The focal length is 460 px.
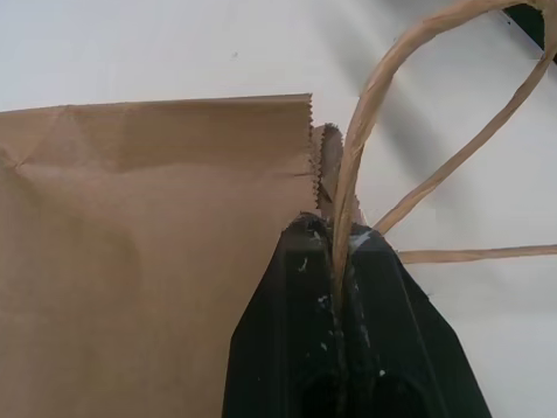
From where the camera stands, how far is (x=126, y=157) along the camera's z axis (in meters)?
0.122

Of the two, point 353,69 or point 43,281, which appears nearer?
point 43,281

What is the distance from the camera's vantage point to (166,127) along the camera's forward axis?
115mm

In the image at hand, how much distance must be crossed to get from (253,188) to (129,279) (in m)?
0.037

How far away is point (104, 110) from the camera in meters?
0.117

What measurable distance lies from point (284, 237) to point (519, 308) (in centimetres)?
10.9

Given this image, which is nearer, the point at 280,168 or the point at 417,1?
the point at 280,168

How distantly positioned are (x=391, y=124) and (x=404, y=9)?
0.083 meters

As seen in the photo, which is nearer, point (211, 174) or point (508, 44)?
point (211, 174)

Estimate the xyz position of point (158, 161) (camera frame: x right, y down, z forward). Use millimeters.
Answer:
(-32, -13, 123)

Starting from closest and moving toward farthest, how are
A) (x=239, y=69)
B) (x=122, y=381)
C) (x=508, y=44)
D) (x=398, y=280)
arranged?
1. (x=398, y=280)
2. (x=122, y=381)
3. (x=508, y=44)
4. (x=239, y=69)

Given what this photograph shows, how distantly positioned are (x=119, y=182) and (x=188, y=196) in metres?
0.021

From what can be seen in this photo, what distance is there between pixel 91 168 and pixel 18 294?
0.036m

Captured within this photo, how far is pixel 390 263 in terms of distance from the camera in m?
0.074

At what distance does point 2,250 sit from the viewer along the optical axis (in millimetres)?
118

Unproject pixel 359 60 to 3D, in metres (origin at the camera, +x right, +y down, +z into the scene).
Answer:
(0.043, -0.079, 0.242)

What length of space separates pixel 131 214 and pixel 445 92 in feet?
0.509

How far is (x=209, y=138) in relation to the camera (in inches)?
4.51

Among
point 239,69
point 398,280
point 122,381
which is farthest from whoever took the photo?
point 239,69

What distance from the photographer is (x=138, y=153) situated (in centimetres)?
12.1

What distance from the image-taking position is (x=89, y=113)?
4.67 inches

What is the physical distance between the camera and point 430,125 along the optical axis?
0.203 metres

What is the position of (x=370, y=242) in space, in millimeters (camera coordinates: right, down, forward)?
(16, 6, 78)
